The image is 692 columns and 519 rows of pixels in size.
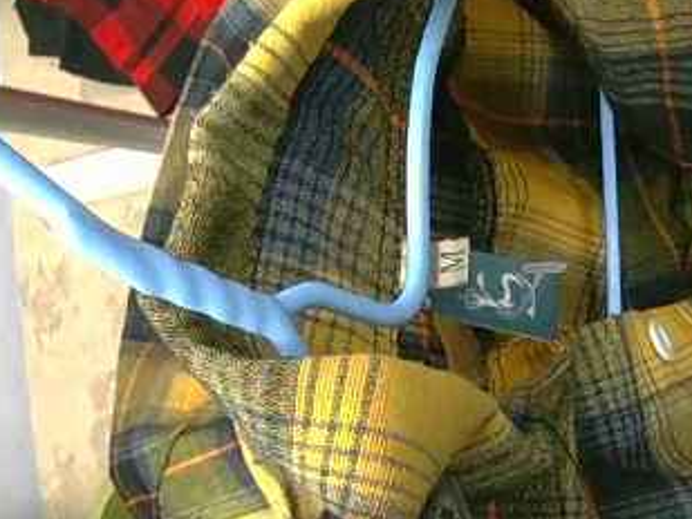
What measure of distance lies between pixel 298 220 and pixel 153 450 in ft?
1.019

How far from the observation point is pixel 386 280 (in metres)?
0.158

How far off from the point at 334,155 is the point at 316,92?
11mm

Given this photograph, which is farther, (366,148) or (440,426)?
(366,148)

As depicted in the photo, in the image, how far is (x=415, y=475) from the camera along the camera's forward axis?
0.113 metres

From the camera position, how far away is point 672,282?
24.5 centimetres

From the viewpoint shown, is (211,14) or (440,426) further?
(211,14)

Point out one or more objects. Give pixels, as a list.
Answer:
- hanger (27,193)

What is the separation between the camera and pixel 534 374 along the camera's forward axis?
19.2 cm

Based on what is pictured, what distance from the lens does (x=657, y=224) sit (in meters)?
0.246

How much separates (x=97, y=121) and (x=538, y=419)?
414 mm

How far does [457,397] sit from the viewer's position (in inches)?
4.92

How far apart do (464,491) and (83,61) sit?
60.7 centimetres

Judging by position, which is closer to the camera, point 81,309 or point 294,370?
point 294,370

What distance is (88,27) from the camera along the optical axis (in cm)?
68.1

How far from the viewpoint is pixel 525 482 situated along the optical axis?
16.5 centimetres

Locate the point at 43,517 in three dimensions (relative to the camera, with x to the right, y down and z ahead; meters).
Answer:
(-0.251, 0.217, 0.741)

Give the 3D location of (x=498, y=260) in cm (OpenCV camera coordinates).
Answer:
(3.0, 0.0, 17.0)
